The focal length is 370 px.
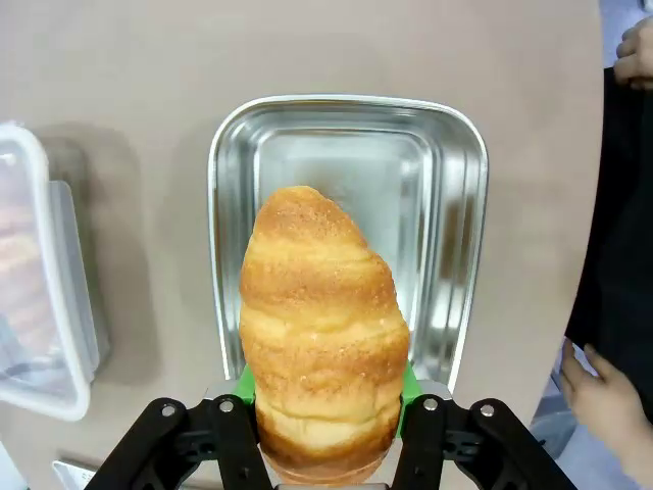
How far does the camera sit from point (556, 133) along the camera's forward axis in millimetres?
206

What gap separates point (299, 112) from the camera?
171 mm

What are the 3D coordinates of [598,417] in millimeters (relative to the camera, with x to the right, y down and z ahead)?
(310, 188, 309)

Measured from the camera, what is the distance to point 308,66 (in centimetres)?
19.3

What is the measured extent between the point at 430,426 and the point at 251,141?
0.543ft

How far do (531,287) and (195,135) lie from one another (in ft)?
0.811

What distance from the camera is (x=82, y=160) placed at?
0.196 metres

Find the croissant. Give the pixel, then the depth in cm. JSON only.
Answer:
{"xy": [321, 322], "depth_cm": 9.4}

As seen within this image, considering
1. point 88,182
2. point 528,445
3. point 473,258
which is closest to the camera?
point 528,445

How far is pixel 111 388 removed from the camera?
25.2 centimetres

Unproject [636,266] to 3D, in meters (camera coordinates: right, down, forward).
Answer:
(0.264, 0.012, 0.236)

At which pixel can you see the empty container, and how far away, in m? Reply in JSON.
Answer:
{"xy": [347, 134], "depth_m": 0.202}

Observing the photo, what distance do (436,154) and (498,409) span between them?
0.144 meters

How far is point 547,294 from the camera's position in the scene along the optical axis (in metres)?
0.240

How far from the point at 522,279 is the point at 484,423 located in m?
0.176

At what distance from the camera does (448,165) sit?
18.8 centimetres

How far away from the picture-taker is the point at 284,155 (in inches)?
8.11

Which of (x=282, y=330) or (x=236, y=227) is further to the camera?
(x=236, y=227)
